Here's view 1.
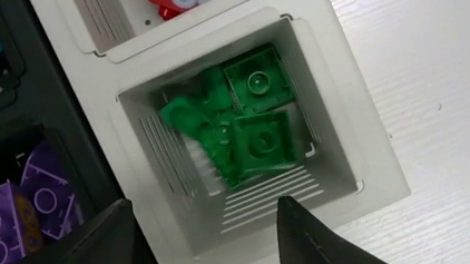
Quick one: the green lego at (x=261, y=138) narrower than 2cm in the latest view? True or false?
False.
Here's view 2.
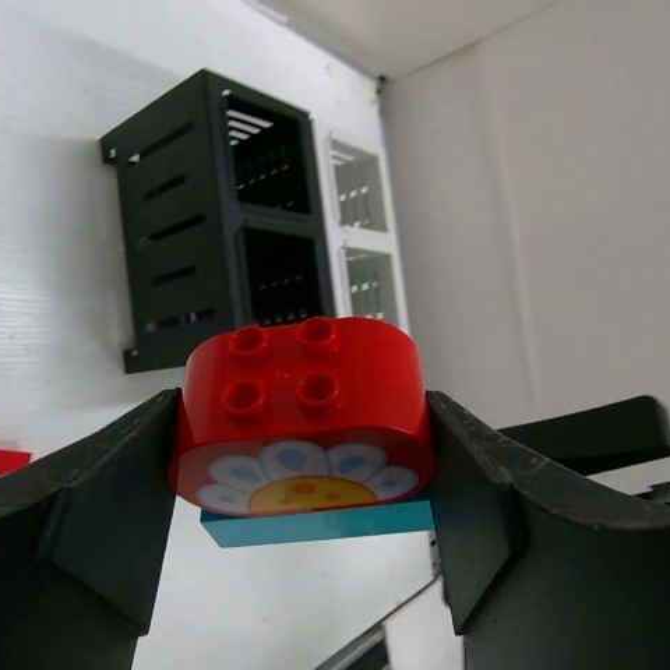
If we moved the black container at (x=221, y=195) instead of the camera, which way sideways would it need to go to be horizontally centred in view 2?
Right.
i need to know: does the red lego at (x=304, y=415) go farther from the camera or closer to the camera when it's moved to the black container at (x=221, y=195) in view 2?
Farther.
